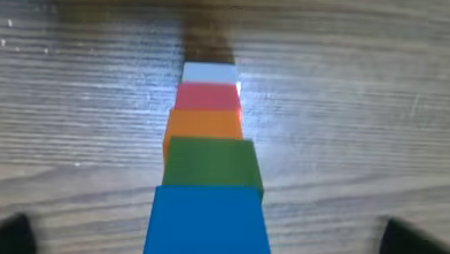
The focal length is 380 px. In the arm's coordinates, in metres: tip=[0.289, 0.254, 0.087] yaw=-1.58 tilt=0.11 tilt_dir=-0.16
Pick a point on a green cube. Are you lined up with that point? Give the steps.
Green cube: at (206, 161)
Going straight down, the gripper lands at: (207, 235)
Gap right in the image ≈ 0.000 m
Gap up in the image ≈ 0.015 m
Image right, in the arm's axes = (cos(yaw), sin(yaw)) = (cos(-1.58), sin(-1.58)) = (-0.009, -1.000)
Image up, in the arm's axes = (-sin(yaw), cos(yaw)) = (1.000, -0.009)
Move = gap right × image right + gap up × image up = 0.000 × (-0.009, -1.000) + 0.015 × (1.000, -0.009) = (0.015, 0.000) m
Goal = tip + move = (0.289, 0.254) + (0.015, 0.000) = (0.304, 0.254) m
Distance to move = √(0.015² + 0.000²) = 0.015 m
Lined up (within 0.02 m)? 0.015 < 0.02, so yes
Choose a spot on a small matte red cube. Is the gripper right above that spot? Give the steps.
Small matte red cube: at (201, 97)
Going straight down, the gripper lands at: (207, 235)
Gap right in the image ≈ -0.002 m
Gap up in the image ≈ 0.018 m
Image right, in the arm's axes = (cos(yaw), sin(yaw)) = (cos(-1.58), sin(-1.58)) = (-0.009, -1.000)
Image up, in the arm's axes = (-sin(yaw), cos(yaw)) = (1.000, -0.009)
Move = gap right × image right + gap up × image up = -0.002 × (-0.009, -1.000) + 0.018 × (1.000, -0.009) = (0.018, 0.002) m
Goal = tip + move = (0.289, 0.254) + (0.018, 0.002) = (0.307, 0.256) m
Distance to move = √(0.018² + 0.002²) = 0.018 m
Lined up (within 0.02 m)? 0.018 < 0.02, so yes
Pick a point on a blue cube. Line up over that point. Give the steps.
Blue cube: at (226, 229)
Going straight down, the gripper lands at: (207, 235)
Gap right in the image ≈ 0.004 m
Gap up in the image ≈ 0.011 m
Image right, in the arm's axes = (cos(yaw), sin(yaw)) = (cos(-1.58), sin(-1.58)) = (-0.009, -1.000)
Image up, in the arm's axes = (-sin(yaw), cos(yaw)) = (1.000, -0.009)
Move = gap right × image right + gap up × image up = 0.004 × (-0.009, -1.000) + 0.011 × (1.000, -0.009) = (0.011, -0.004) m
Goal = tip + move = (0.289, 0.254) + (0.011, -0.004) = (0.300, 0.250) m
Distance to move = √(0.011² + (-0.004)²) = 0.012 m
Lined up before the move (within 0.02 m)? 0.012 < 0.02, so yes
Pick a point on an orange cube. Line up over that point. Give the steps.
Orange cube: at (199, 123)
Going straight down, the gripper lands at: (207, 235)
Gap right in the image ≈ -0.003 m
Gap up in the image ≈ 0.017 m
Image right, in the arm's axes = (cos(yaw), sin(yaw)) = (cos(-1.58), sin(-1.58)) = (-0.009, -1.000)
Image up, in the arm's axes = (-sin(yaw), cos(yaw)) = (1.000, -0.009)
Move = gap right × image right + gap up × image up = -0.003 × (-0.009, -1.000) + 0.017 × (1.000, -0.009) = (0.017, 0.003) m
Goal = tip + move = (0.289, 0.254) + (0.017, 0.003) = (0.306, 0.257) m
Distance to move = √(0.017² + 0.003²) = 0.017 m
Lined up before the move (within 0.02 m)? 0.017 < 0.02, so yes
